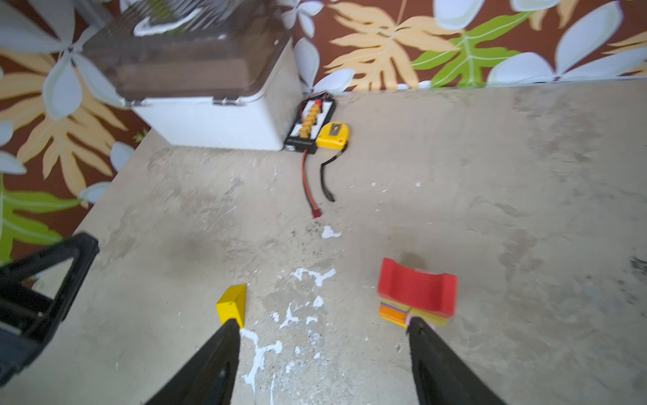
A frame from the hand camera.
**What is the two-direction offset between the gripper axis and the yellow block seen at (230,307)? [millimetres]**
left 125 mm, down 176 mm

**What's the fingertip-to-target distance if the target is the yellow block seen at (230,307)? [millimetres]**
268 mm

